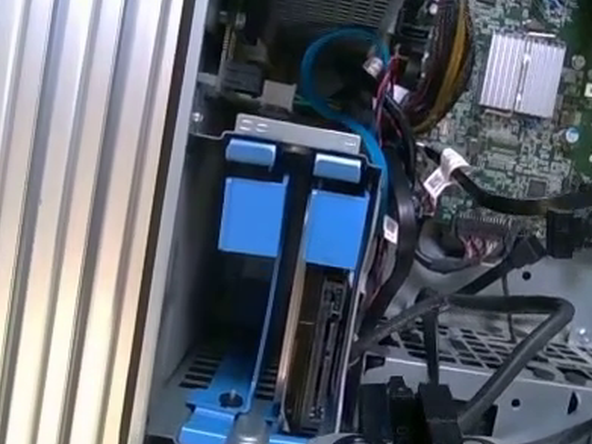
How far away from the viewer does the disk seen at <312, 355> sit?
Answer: 22.3 centimeters.
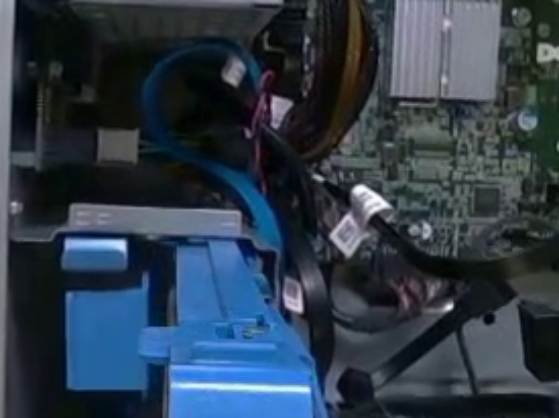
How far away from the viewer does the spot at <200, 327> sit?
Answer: 14.6 centimeters.
